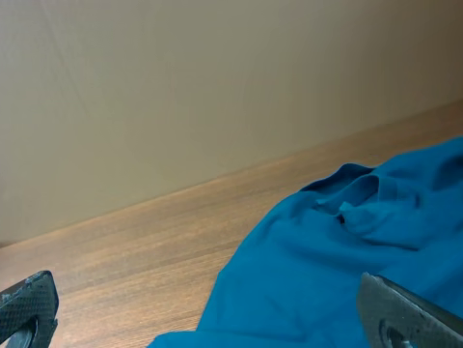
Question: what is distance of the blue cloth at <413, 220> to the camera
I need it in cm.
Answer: about 30.9 cm

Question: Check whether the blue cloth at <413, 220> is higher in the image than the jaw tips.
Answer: yes

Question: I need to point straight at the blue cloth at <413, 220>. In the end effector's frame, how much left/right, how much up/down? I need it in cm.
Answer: 19.7 cm right and 10.0 cm down

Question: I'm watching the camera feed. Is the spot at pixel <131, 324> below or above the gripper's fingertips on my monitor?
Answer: below

